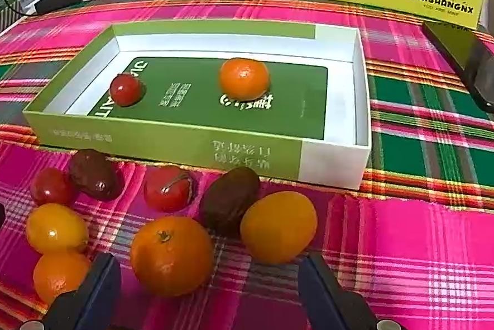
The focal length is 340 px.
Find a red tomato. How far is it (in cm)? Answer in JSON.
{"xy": [125, 89], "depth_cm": 26.4}
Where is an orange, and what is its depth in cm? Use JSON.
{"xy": [244, 79], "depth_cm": 23.8}
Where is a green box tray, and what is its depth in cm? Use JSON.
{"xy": [187, 145], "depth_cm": 20.8}
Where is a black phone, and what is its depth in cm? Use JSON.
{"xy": [483, 72], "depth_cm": 24.6}
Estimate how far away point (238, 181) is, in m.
0.186
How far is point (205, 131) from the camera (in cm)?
19.4
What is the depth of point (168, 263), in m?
0.150
